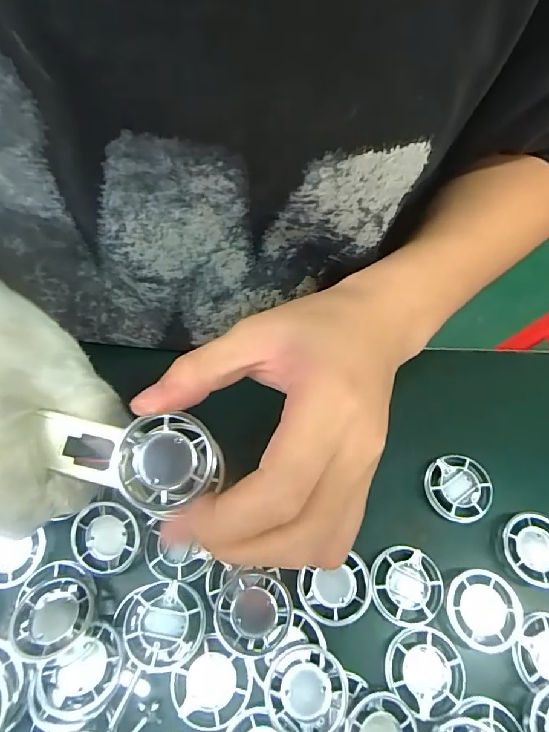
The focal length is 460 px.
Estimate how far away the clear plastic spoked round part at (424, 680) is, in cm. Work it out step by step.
Edges: (424, 626), (424, 722)
Real size ≈ 4.8 cm
Size in the image = 722 - 626 = 96 px
Distance = focal length · real size / size in the image = 460 · 4.8 / 96 = 23.0 cm
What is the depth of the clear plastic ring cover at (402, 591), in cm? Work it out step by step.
Edges: (406, 546), (406, 627)
Real size ≈ 4.4 cm
Size in the image = 627 - 546 = 81 px
Distance = focal length · real size / size in the image = 460 · 4.4 / 81 = 25.0 cm
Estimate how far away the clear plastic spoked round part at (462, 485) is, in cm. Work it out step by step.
Edges: (424, 489), (493, 489)
Real size ≈ 4.2 cm
Size in the image = 493 - 424 = 69 px
Distance = focal length · real size / size in the image = 460 · 4.2 / 69 = 28.0 cm
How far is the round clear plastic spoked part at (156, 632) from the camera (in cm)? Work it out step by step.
Edges: (161, 580), (161, 673)
Real size ≈ 4.6 cm
Size in the image = 673 - 580 = 93 px
Distance = focal length · real size / size in the image = 460 · 4.6 / 93 = 22.8 cm
